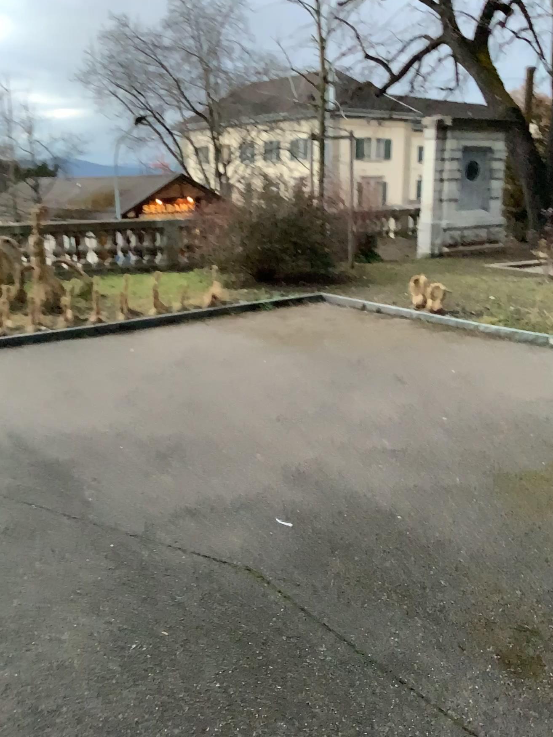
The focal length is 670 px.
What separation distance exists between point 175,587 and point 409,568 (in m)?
0.92

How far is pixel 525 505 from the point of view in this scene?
10.3ft

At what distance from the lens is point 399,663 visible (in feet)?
7.06

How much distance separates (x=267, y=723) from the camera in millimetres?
1937

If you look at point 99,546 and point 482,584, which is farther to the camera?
point 99,546

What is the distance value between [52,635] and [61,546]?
0.60m

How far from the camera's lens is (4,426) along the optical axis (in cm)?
430

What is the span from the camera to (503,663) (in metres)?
2.15

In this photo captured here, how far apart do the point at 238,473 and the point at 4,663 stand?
1595 mm

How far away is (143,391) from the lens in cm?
495

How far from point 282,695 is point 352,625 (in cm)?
40

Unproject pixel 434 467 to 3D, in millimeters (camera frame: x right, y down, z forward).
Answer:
(841, 529, 3591)

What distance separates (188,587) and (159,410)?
210 cm

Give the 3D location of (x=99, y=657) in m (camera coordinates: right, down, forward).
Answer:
(-0.58, 0.94, 2.20)

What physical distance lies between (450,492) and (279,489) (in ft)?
2.76

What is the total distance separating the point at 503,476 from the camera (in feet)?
11.4

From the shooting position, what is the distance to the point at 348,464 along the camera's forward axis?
3.65 metres

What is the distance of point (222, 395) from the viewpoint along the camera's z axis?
484 cm

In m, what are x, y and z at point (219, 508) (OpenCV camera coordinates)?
(-0.27, 0.67, 3.21)
